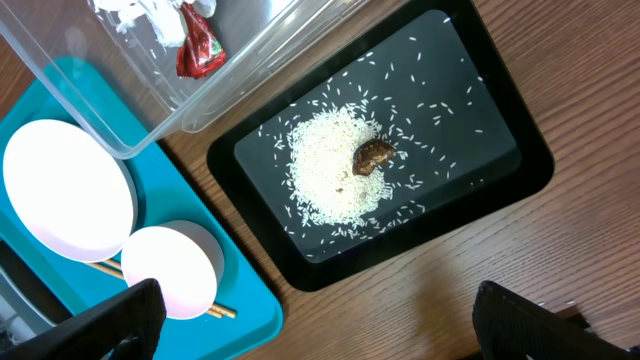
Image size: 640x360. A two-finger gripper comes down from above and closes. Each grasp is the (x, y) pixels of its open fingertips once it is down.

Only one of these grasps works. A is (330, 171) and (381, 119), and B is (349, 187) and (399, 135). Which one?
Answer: B

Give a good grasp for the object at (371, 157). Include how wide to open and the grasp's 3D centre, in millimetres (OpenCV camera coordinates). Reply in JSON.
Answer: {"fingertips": [[347, 142], [382, 178]], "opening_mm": 50, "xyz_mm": [47, -18, 322]}

